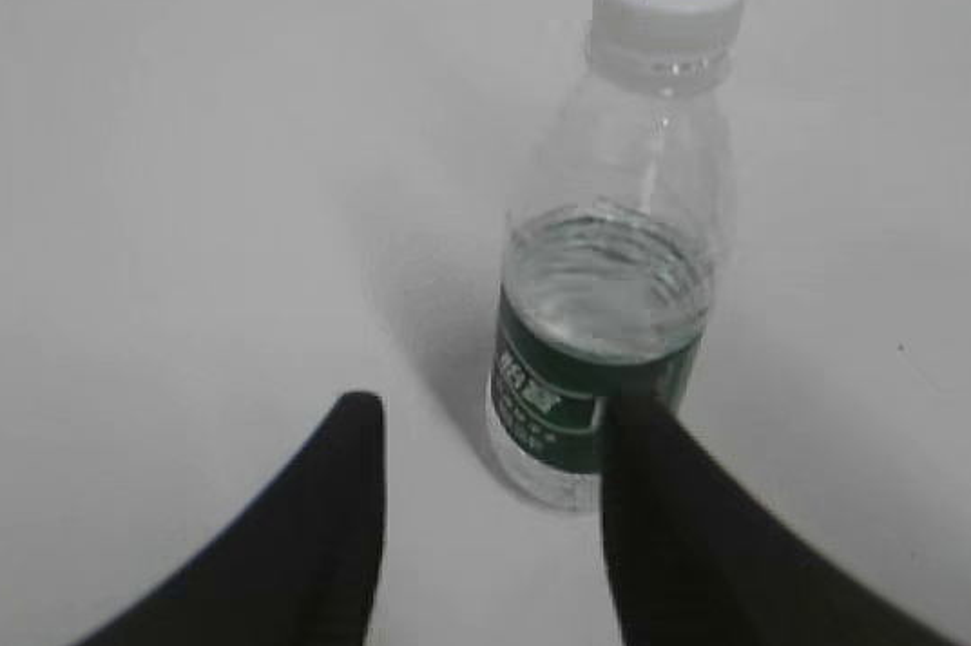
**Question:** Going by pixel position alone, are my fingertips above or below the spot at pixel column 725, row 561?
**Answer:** The fingertips appear above the spot at pixel column 725, row 561 in the camera image.

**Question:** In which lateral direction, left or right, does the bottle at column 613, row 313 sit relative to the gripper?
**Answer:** Right, no doubt.

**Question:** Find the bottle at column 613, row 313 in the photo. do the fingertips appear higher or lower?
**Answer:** In the photo, the fingertips appear lower than the bottle at column 613, row 313.

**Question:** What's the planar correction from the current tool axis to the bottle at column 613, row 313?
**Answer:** It's 3.2cm to the right and 3.6cm down.

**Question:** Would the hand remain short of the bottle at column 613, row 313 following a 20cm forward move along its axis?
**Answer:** No.

